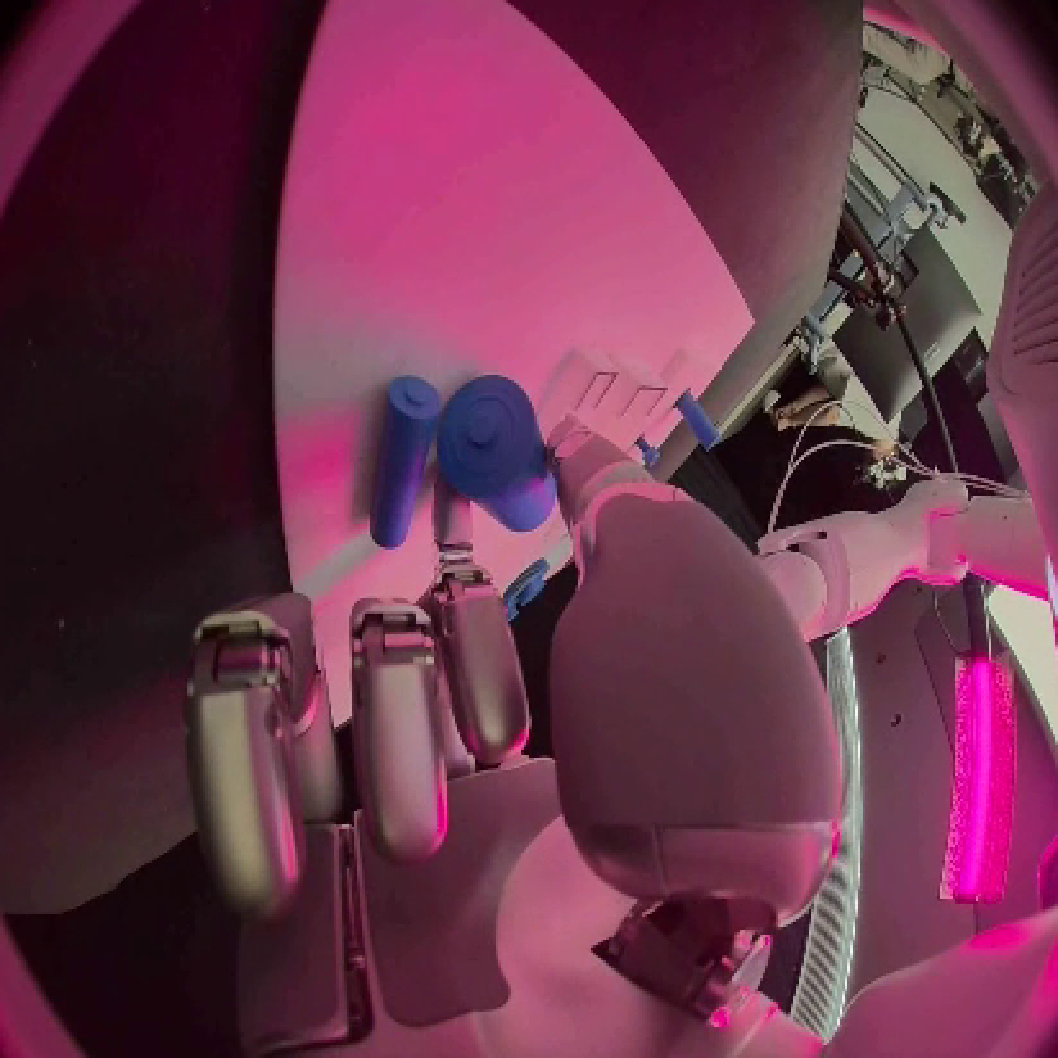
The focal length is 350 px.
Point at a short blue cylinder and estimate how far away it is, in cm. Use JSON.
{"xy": [412, 409], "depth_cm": 8.0}
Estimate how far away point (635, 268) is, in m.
0.114
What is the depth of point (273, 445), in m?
0.075
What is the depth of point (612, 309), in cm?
12.6
